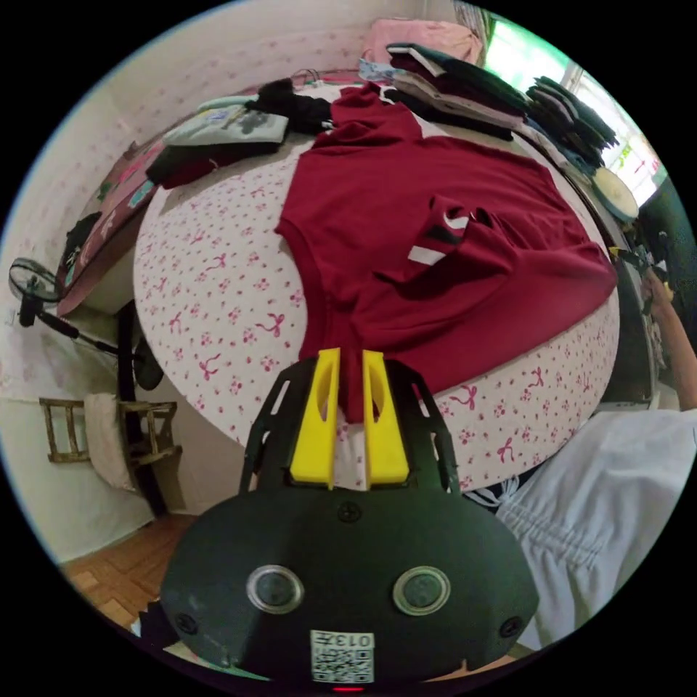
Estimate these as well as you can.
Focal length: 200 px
Question: From this vantage point, how far off is the point at [202, 343] (inches)? Use a full sentence.
Answer: The point at [202, 343] appears at a camera distance of 8.7 inches.

Question: Checking: how far is the point at [329, 329] from my camera right now (inches)? Use a full sentence.
Answer: The distance from the camera to the point at [329, 329] is 8.4 inches.

Question: Distance of the point at [510, 354] relative to the point at [202, 343] (inches)? Use a full sentence.
Answer: distance from the point at [202, 343] to the point at [510, 354] is roughly 15.3 inches

Question: Is the point at [524, 332] more distant from the camera than 5 inches?
Answer: Yes

Question: How far back from the lens is the point at [510, 354] (inches)? Use a full sentence.
Answer: Looking through the camera, the point at [510, 354] is about 8.2 inches away.

